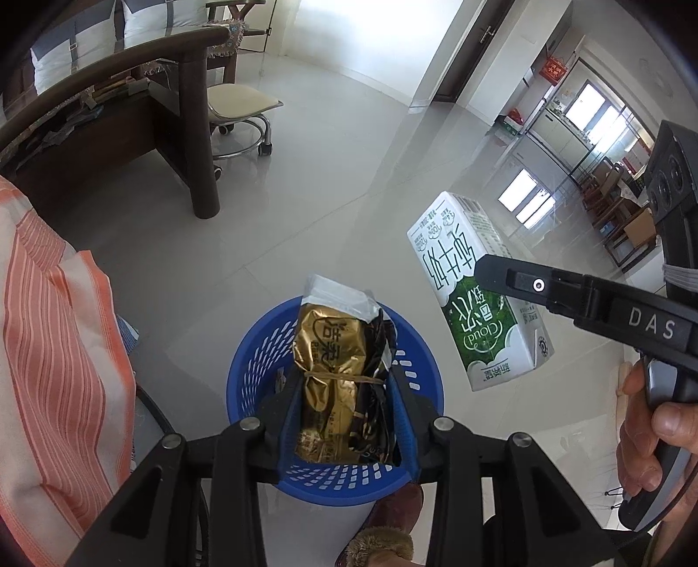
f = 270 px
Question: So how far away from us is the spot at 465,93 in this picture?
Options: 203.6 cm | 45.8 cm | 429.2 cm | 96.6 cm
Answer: 203.6 cm

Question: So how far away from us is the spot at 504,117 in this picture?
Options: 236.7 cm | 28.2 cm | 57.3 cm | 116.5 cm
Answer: 236.7 cm

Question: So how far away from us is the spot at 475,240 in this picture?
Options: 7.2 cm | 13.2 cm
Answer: 13.2 cm

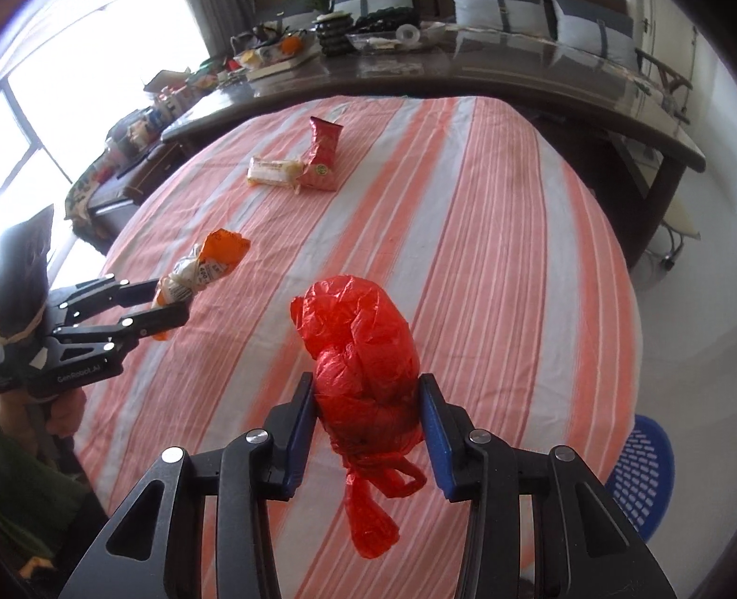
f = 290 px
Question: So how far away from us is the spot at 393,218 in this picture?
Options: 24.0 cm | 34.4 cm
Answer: 24.0 cm

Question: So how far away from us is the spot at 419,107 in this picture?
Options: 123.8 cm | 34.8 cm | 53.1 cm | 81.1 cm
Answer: 34.8 cm

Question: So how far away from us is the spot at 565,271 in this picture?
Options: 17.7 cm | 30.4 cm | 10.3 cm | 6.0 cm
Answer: 17.7 cm

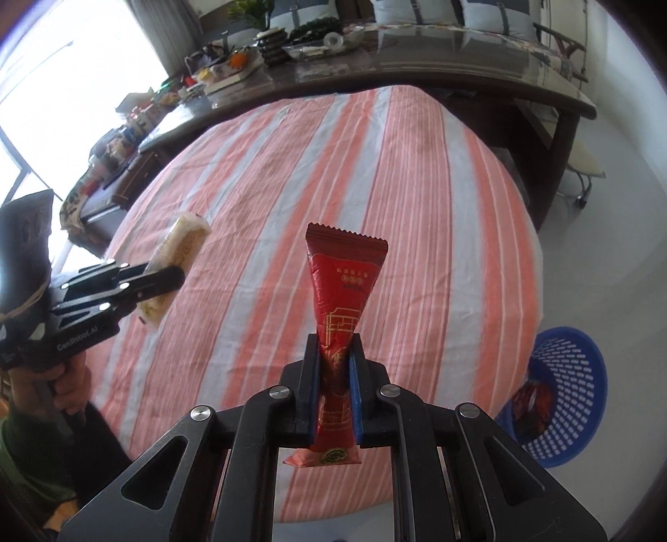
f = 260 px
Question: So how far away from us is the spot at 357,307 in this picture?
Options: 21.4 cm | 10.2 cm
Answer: 10.2 cm

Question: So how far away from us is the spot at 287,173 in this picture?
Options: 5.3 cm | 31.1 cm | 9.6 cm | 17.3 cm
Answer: 31.1 cm

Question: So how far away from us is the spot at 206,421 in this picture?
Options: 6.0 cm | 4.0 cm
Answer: 6.0 cm

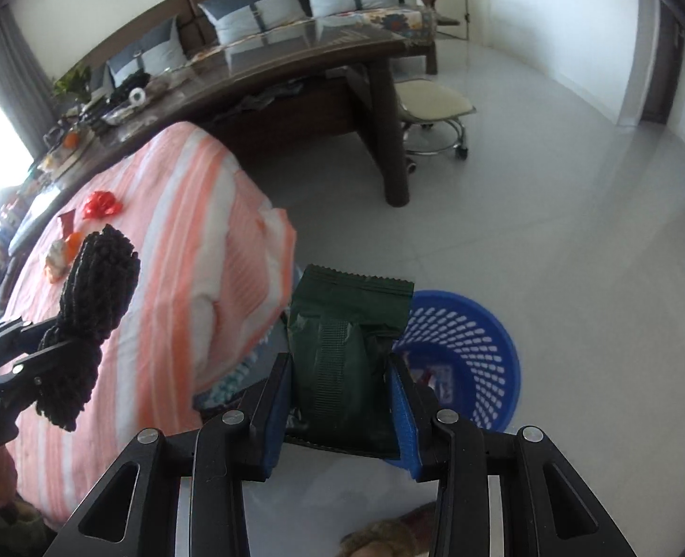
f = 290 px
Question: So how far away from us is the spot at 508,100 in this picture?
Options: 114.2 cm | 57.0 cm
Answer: 114.2 cm

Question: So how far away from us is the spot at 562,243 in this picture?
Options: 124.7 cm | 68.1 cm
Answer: 68.1 cm

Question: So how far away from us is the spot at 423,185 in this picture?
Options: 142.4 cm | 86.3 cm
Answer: 86.3 cm

